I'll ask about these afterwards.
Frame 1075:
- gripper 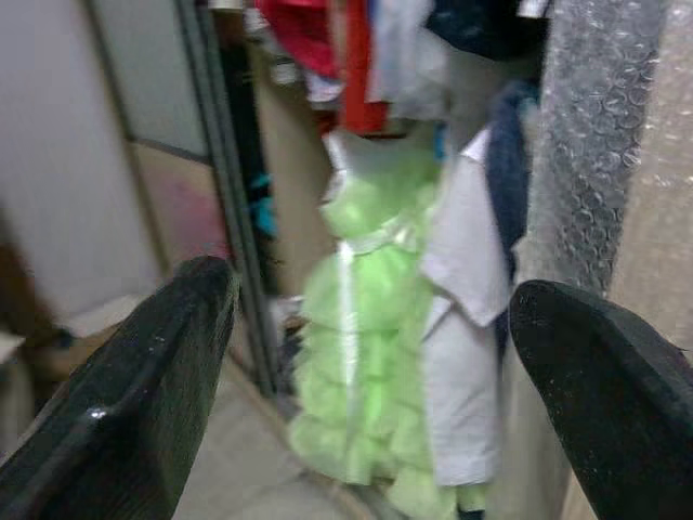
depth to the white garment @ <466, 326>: 20 in
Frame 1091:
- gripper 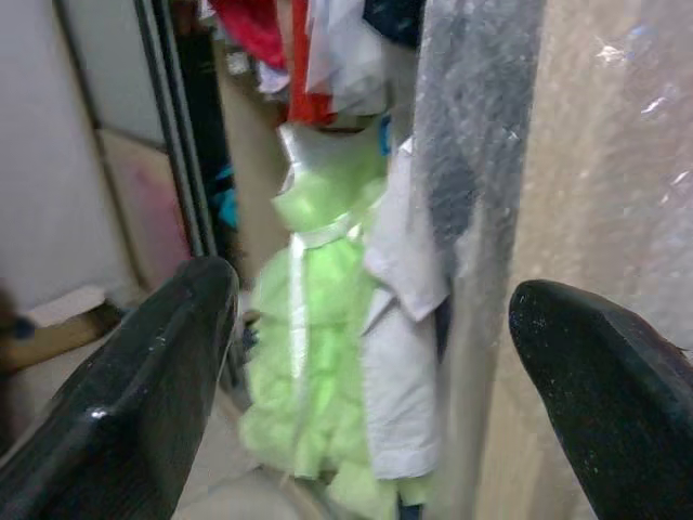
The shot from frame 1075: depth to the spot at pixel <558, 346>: 3 in
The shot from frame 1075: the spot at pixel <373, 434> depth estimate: 28 in
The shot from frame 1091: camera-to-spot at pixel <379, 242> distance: 20 in
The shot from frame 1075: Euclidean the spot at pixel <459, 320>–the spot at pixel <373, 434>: 12 in
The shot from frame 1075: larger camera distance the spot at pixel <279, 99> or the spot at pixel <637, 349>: The spot at pixel <279, 99>
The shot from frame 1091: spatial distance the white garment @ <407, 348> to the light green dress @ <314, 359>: 9 in
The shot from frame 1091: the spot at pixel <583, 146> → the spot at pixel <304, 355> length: 22 in
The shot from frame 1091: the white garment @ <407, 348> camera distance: 20 in
